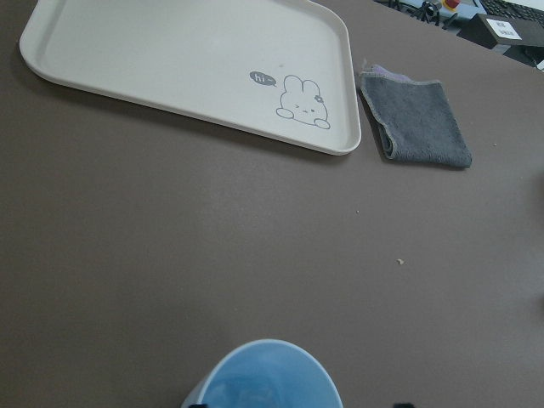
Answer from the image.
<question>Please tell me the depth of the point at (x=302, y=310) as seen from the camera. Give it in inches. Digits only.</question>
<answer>11.8</answer>
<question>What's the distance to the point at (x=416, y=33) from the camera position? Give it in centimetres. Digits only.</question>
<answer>56.4</answer>
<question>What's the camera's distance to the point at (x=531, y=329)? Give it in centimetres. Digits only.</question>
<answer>38.2</answer>
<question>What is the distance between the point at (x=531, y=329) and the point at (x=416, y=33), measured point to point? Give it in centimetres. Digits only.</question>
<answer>41.2</answer>
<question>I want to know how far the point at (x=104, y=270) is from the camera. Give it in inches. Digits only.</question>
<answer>10.2</answer>
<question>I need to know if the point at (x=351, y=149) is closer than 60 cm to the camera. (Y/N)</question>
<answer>Y.</answer>
